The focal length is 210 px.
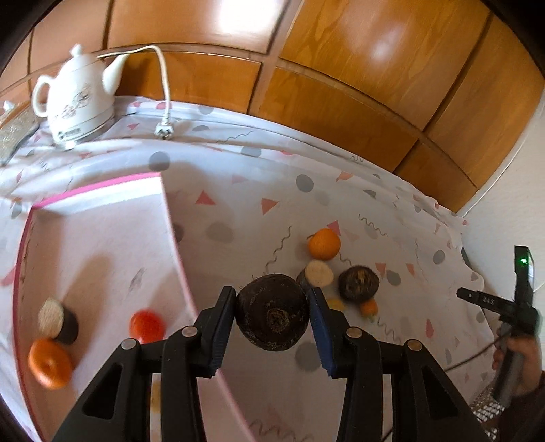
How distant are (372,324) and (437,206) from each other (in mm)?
450

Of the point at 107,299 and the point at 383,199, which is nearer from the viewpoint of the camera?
the point at 107,299

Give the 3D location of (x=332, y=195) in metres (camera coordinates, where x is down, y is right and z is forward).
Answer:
(-0.069, 0.103, 0.331)

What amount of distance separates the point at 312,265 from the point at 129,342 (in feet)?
0.59

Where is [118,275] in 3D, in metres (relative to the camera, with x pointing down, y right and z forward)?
(0.035, -0.139, 0.151)

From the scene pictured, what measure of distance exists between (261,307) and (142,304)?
4.56 inches

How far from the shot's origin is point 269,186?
11.60 inches

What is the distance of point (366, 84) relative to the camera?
0.29 meters

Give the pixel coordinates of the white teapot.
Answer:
[77, 101]

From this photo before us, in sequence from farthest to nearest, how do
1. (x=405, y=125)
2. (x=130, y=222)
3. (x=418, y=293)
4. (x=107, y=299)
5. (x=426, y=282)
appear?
(x=405, y=125) > (x=426, y=282) > (x=418, y=293) > (x=130, y=222) > (x=107, y=299)

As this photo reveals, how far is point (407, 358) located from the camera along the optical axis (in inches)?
2.13

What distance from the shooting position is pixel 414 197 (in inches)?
18.13

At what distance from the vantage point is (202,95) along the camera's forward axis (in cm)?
32.9

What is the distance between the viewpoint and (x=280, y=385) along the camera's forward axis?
147 millimetres

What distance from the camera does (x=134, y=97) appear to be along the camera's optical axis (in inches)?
11.80

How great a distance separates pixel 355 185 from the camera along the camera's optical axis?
34.0cm

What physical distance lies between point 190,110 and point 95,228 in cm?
28.9

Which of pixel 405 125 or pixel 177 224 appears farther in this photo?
pixel 405 125
